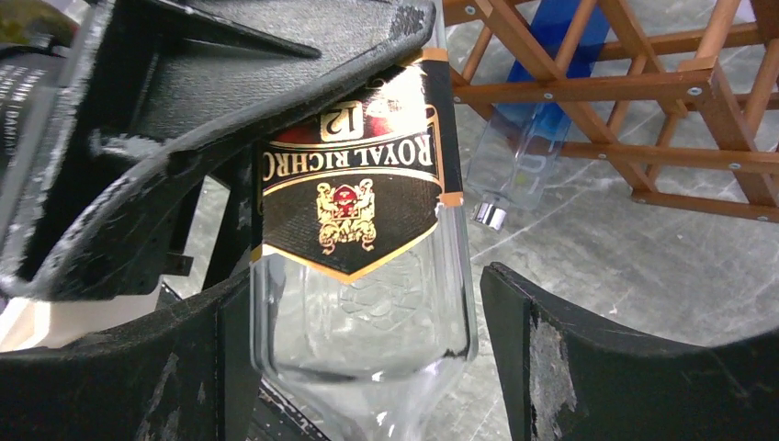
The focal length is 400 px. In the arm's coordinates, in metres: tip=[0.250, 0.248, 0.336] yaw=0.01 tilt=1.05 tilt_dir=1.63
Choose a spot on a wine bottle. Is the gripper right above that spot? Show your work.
Wine bottle: pixel (360, 243)
Going straight down, the gripper lands at: (381, 268)
Offset right in the image ~ -0.001 m
Offset up in the image ~ 0.004 m
Image right, in the arm's axes = (cos(yaw), sin(yaw)) = (cos(0.01), sin(0.01)) = (1.000, 0.010)
Image up, in the arm's axes = (-sin(yaw), cos(yaw)) = (-0.010, 1.000)
Move = offset right * image right + offset up * image up = -0.001 * (1.000, 0.010) + 0.004 * (-0.010, 1.000) = (-0.001, 0.004) m
Goal = tip + move = (0.250, 0.248) + (-0.001, 0.004) = (0.249, 0.252) m
Distance to move = sqrt((-0.001)**2 + 0.004**2) = 0.004 m
Lined up (within 0.02 m)? 0.004 < 0.02, so yes
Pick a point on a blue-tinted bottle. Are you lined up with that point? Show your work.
Blue-tinted bottle: pixel (519, 161)
Going straight down, the gripper lands at: (381, 268)
Offset right in the image ~ 0.114 m
Offset up in the image ~ 0.127 m
Image right, in the arm's axes = (cos(yaw), sin(yaw)) = (cos(0.01), sin(0.01)) = (1.000, 0.010)
Image up, in the arm's axes = (-sin(yaw), cos(yaw)) = (-0.010, 1.000)
Move = offset right * image right + offset up * image up = 0.114 * (1.000, 0.010) + 0.127 * (-0.010, 1.000) = (0.113, 0.128) m
Goal = tip + move = (0.250, 0.248) + (0.113, 0.128) = (0.363, 0.376) m
Distance to move = sqrt(0.113**2 + 0.128**2) = 0.171 m
Lined up (within 0.02 m)? 0.171 >= 0.02, so no
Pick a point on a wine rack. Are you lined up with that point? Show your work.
Wine rack: pixel (588, 88)
Going straight down, the gripper lands at: (381, 268)
Offset right in the image ~ 0.139 m
Offset up in the image ~ 0.143 m
Image right, in the arm's axes = (cos(yaw), sin(yaw)) = (cos(0.01), sin(0.01)) = (1.000, 0.010)
Image up, in the arm's axes = (-sin(yaw), cos(yaw)) = (-0.010, 1.000)
Move = offset right * image right + offset up * image up = 0.139 * (1.000, 0.010) + 0.143 * (-0.010, 1.000) = (0.138, 0.144) m
Goal = tip + move = (0.250, 0.248) + (0.138, 0.144) = (0.388, 0.392) m
Distance to move = sqrt(0.138**2 + 0.144**2) = 0.199 m
Lined up (within 0.02 m)? 0.199 >= 0.02, so no
